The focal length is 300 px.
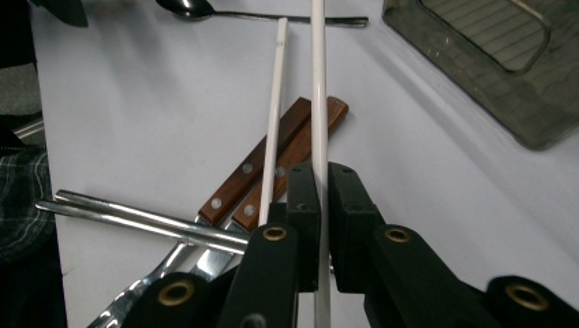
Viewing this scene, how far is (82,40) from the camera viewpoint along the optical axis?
26.6 centimetres

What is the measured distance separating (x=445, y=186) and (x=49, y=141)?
0.27 metres

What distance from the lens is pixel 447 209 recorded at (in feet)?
0.52

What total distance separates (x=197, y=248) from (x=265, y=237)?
0.11 meters

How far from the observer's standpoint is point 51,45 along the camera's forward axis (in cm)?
26.7

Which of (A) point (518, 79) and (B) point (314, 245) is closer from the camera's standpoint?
(B) point (314, 245)

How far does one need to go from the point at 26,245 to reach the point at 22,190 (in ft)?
0.17

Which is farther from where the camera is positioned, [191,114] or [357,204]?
[191,114]

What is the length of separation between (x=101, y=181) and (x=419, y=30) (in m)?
0.23

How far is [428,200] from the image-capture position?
0.16m

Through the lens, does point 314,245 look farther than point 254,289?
Yes

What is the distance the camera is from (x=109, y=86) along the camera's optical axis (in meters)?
0.23

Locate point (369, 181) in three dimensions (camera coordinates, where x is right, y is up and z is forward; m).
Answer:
(0.046, -0.010, 0.171)

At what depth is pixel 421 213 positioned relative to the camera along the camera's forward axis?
6.22 inches

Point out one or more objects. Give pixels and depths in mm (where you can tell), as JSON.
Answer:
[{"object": "loose chopstick", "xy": [273, 108], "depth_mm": 188}, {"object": "held chopstick", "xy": [318, 103]}, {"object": "wooden handles", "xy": [294, 157]}, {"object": "bin", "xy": [492, 62], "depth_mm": 161}]

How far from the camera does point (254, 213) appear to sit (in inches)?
6.25

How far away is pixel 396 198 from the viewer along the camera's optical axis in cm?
16.4

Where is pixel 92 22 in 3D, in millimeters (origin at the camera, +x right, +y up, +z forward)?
(-185, 133, 277)
